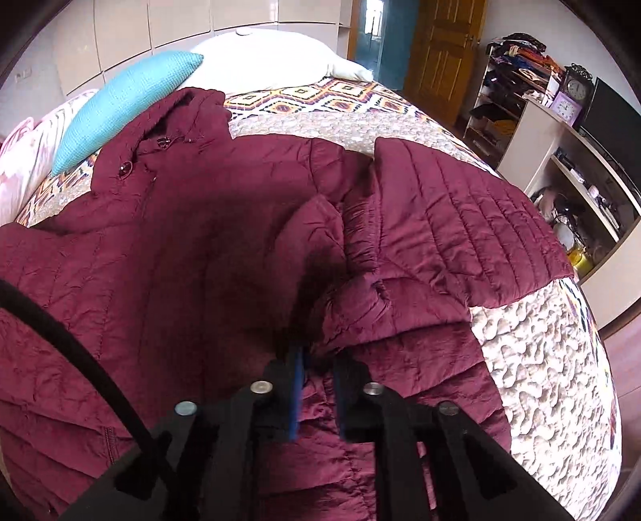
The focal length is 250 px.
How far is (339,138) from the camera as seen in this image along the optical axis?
0.291 m

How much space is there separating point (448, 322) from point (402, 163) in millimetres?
165

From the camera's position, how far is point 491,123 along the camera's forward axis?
4.323 ft

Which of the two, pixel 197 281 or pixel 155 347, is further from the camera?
pixel 197 281

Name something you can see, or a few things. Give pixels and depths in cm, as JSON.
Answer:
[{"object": "maroon jacket", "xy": [168, 257], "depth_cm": 15.4}]

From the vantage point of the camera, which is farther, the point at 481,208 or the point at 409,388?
the point at 481,208

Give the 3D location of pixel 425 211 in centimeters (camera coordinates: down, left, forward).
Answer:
(-5.7, -9.6, 20.0)

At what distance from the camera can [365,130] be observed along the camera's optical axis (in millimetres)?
311

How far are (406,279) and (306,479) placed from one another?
132 millimetres

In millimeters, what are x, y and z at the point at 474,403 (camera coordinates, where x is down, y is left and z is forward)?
(76, -94, 111)

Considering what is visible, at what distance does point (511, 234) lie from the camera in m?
0.189

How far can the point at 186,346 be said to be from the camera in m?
0.119

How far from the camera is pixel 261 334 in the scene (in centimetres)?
12.7

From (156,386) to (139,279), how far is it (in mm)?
78

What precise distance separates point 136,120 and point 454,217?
435 mm

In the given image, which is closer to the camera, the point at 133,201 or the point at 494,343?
the point at 494,343

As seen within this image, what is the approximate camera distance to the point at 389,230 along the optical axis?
0.181 m

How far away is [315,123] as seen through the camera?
1.046 feet
